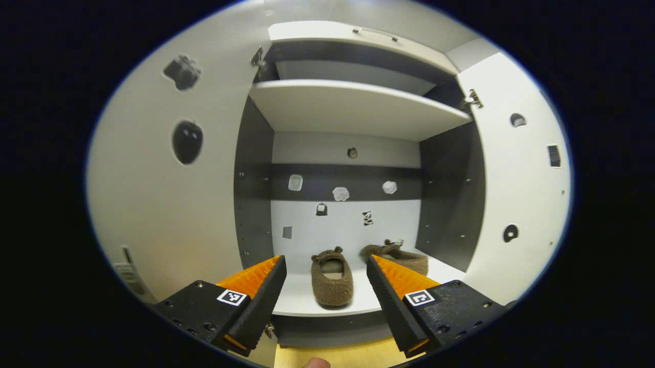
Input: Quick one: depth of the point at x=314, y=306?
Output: 8.7 in.
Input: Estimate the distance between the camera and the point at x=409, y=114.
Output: 11.7 in.
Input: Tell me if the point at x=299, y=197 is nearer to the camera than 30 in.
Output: Yes.
